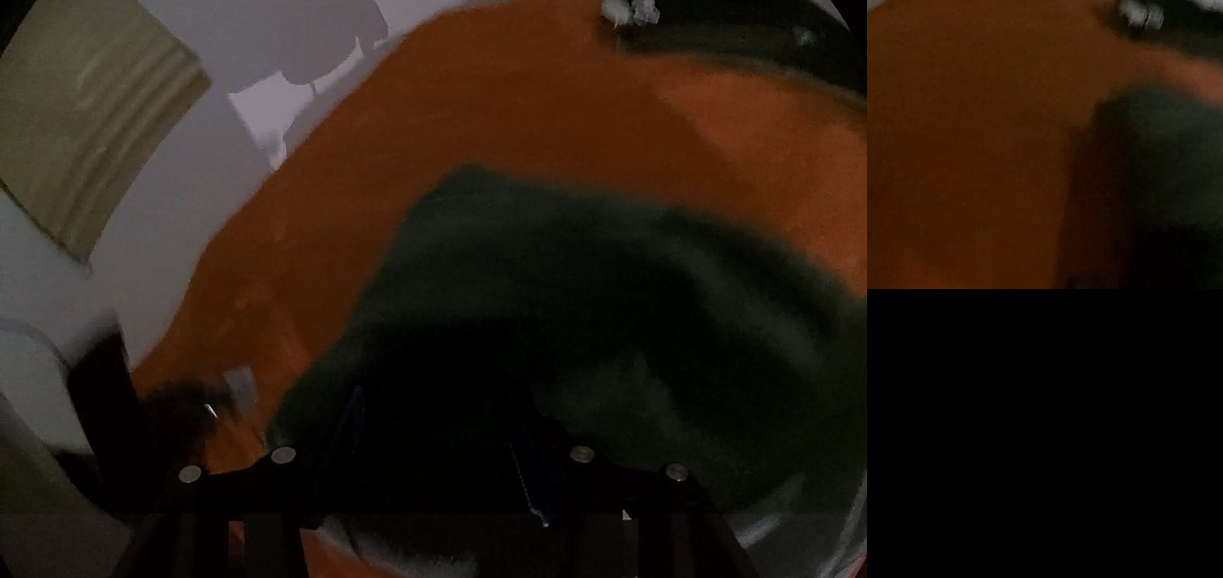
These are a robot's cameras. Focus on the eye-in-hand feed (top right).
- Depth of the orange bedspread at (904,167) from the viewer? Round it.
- 26 centimeters or so.
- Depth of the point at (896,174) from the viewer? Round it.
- 26 centimeters or so.
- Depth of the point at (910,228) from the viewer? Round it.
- 21 centimeters or so.
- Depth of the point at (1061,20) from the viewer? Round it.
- 62 centimeters or so.
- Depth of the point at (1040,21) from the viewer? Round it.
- 60 centimeters or so.
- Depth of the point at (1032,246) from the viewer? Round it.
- 21 centimeters or so.
